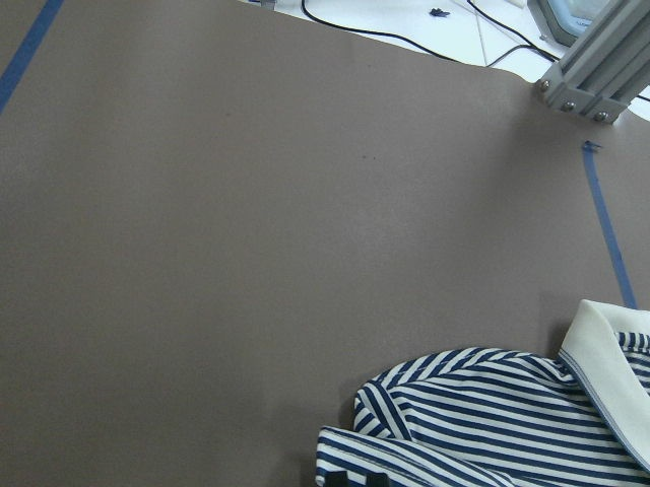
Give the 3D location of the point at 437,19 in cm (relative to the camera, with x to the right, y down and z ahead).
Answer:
(14.4, -29.2, 60.8)

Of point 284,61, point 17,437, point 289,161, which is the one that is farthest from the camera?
point 284,61

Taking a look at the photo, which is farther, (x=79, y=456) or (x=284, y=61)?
(x=284, y=61)

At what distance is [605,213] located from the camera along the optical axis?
349 mm

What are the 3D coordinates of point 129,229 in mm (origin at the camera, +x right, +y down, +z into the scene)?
(-100, -8, 240)

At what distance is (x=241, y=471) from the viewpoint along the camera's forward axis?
0.659ft

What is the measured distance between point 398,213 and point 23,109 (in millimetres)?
221

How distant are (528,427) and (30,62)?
34.4 cm

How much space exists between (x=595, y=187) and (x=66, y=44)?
38.0cm

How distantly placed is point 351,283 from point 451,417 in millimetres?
85

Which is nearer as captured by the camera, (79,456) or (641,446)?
(79,456)

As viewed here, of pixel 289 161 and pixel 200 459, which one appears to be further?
pixel 289 161

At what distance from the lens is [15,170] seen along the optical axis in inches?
9.40

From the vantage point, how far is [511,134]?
36.4cm

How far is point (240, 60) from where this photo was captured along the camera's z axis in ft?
1.054

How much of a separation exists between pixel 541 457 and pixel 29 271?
0.870 ft

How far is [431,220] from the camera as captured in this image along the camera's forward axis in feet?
0.981

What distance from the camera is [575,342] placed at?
10.68 inches

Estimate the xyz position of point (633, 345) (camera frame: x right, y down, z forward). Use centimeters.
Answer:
(18.7, 6.0, 28.5)

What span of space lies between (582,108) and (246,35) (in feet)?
0.894

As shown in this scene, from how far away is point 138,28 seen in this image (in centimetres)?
31.0

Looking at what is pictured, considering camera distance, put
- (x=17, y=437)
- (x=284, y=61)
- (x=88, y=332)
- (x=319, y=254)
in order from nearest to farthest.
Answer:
(x=17, y=437) < (x=88, y=332) < (x=319, y=254) < (x=284, y=61)

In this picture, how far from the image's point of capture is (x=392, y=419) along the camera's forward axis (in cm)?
22.1
